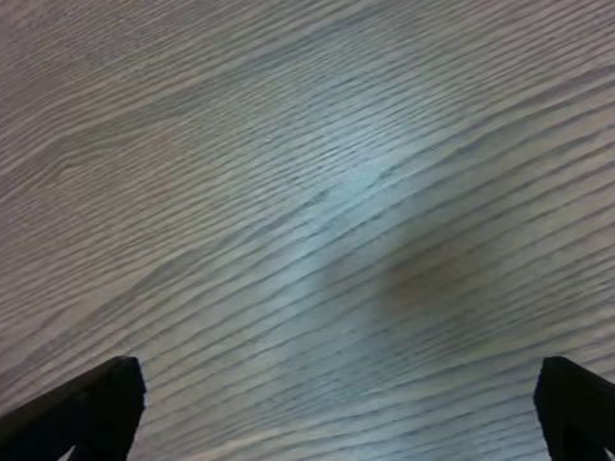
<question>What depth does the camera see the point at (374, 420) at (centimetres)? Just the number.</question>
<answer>25</answer>
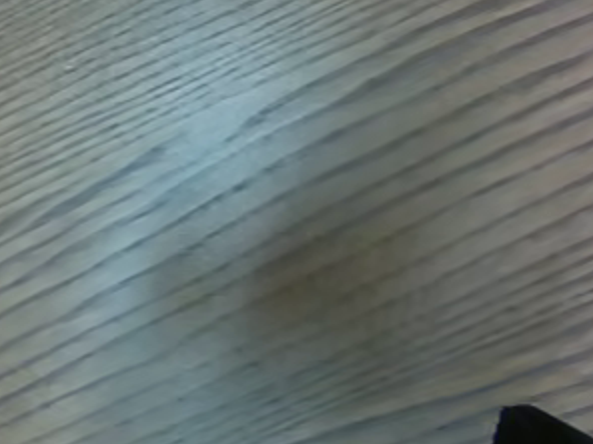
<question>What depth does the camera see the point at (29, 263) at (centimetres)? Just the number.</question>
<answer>24</answer>
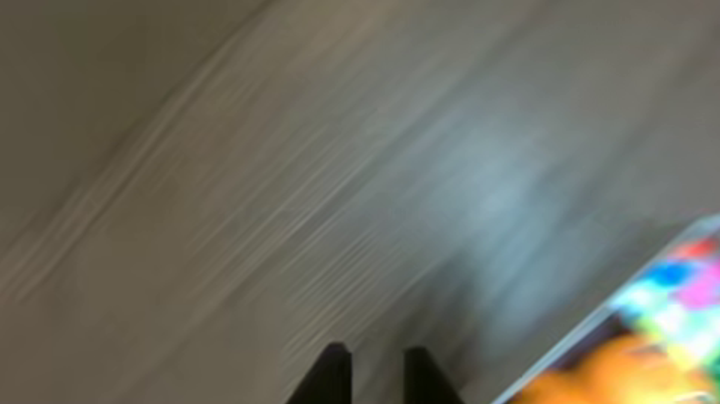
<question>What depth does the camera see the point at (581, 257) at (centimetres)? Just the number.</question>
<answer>33</answer>
